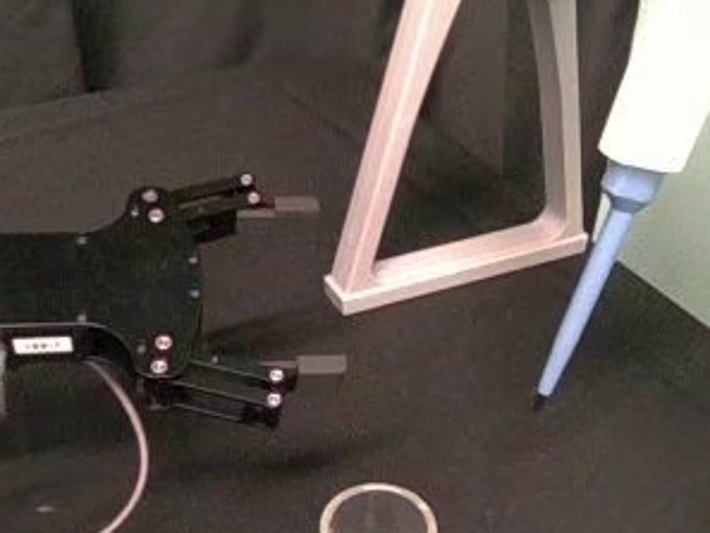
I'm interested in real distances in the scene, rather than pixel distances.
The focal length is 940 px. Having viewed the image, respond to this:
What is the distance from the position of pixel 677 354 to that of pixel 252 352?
0.224 meters

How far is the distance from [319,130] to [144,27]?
17.5cm

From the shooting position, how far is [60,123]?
717 mm

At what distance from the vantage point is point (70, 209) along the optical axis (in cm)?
61.8

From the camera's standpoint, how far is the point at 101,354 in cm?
34.9

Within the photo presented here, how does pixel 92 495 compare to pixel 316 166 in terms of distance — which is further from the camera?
pixel 316 166

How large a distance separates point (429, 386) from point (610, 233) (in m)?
0.162

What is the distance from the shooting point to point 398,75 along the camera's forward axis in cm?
47.3

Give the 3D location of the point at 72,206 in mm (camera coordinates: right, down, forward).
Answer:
(-188, -39, 621)

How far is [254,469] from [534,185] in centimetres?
54.7

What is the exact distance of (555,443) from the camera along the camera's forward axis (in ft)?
1.466

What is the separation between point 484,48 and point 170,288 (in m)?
0.583

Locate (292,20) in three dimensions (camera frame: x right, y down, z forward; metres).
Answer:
(-0.054, -0.207, 0.814)

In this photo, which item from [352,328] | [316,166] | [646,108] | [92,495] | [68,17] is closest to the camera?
[646,108]

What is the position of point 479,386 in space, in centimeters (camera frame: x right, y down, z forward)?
(6.3, 6.1, 47.9)

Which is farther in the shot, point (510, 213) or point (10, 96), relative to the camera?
point (10, 96)

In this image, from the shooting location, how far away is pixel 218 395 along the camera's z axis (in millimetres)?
337

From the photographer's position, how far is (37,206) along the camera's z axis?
2.034ft

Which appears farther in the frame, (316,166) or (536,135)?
(536,135)

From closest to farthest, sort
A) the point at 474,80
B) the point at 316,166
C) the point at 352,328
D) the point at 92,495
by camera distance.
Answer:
the point at 92,495
the point at 352,328
the point at 316,166
the point at 474,80

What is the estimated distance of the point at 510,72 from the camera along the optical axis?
0.890 meters

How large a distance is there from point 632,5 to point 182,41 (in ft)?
1.269

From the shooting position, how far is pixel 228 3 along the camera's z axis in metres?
0.785
